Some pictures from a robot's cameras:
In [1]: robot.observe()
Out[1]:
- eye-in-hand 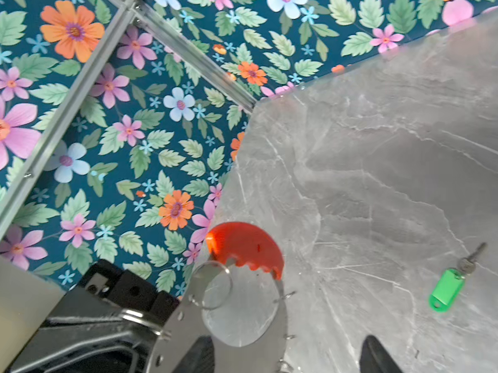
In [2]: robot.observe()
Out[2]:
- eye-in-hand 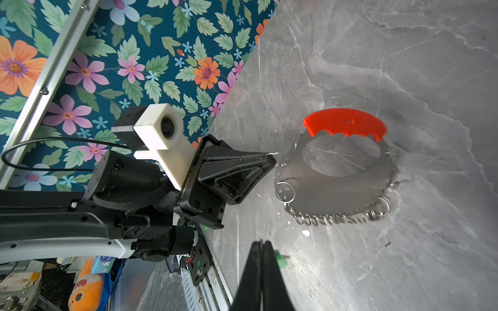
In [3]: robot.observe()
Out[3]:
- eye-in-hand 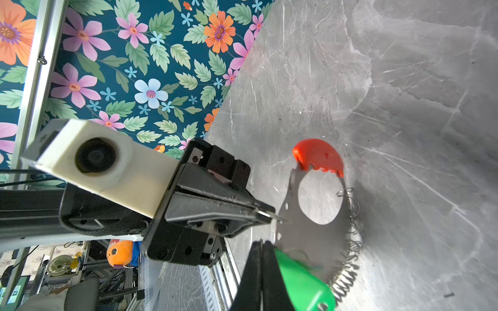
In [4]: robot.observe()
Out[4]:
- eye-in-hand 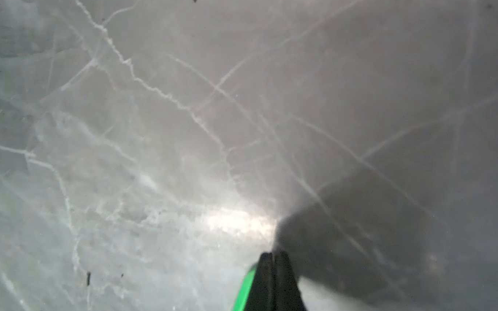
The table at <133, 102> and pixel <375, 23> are 10 cm apart.
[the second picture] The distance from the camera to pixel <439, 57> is 25 cm.
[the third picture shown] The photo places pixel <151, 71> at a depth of 50 cm.
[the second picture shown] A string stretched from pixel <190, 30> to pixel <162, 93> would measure 21 cm.
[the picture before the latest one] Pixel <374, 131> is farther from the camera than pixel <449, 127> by 5 cm.
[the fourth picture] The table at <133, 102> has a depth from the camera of 12 cm.
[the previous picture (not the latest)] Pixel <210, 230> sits 15 cm from the camera.
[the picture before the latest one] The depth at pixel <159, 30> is 46 cm.
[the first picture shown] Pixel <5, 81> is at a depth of 62 cm.
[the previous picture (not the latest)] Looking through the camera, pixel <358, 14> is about 29 cm away.
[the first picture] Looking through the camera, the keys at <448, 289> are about 28 cm away.
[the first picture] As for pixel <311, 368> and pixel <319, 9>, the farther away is pixel <319, 9>.
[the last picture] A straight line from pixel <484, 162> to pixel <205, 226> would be 10 cm long.
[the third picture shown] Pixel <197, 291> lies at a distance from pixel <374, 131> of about 50 cm.
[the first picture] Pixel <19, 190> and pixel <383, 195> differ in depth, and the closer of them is pixel <383, 195>.
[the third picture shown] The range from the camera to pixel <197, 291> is 42 cm.
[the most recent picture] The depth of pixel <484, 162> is 7 cm.
